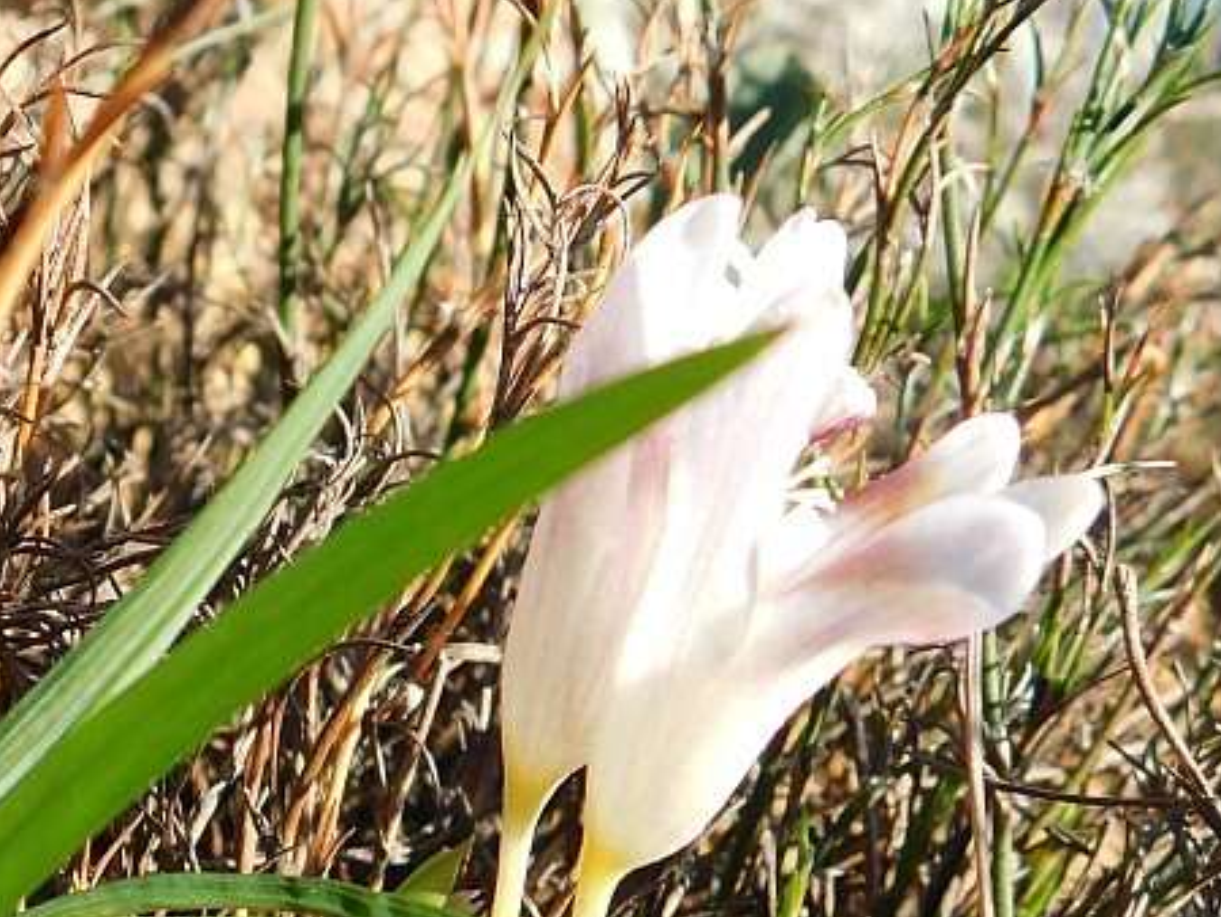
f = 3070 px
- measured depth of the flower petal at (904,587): 161 mm
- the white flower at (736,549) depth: 167 mm
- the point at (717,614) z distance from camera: 168 mm
